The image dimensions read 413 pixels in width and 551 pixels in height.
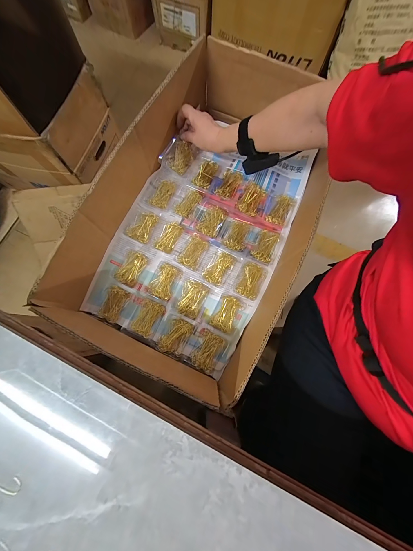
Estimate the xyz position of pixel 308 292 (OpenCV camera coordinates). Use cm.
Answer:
(21.0, 3.3, 48.0)

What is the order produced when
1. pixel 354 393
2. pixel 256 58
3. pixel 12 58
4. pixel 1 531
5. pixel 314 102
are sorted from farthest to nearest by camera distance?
1. pixel 12 58
2. pixel 256 58
3. pixel 354 393
4. pixel 314 102
5. pixel 1 531

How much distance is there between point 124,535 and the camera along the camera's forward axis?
21.2 cm

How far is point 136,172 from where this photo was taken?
18.70 inches

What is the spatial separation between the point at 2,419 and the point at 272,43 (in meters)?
1.961

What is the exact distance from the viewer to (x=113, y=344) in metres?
0.354

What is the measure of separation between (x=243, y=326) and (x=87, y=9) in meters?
2.386

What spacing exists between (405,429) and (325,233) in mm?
929

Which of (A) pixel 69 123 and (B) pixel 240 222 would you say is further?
(A) pixel 69 123

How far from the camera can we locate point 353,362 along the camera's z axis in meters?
0.345

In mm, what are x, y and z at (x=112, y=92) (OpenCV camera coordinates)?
(-556, -1089, 1333)

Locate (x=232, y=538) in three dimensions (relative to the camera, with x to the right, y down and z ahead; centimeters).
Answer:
(2.3, 23.6, 21.5)

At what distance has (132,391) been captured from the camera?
0.830 ft

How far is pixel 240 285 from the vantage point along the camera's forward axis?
1.584 ft

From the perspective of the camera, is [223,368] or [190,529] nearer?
[190,529]

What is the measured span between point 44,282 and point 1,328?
0.101 m

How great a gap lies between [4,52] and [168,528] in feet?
4.460

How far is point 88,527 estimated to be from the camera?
0.703 feet

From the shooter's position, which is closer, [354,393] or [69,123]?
[354,393]

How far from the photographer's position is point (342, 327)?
366 mm

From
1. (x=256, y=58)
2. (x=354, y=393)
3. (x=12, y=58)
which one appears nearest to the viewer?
(x=354, y=393)

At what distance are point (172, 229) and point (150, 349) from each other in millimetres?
252

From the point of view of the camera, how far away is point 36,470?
0.225 m
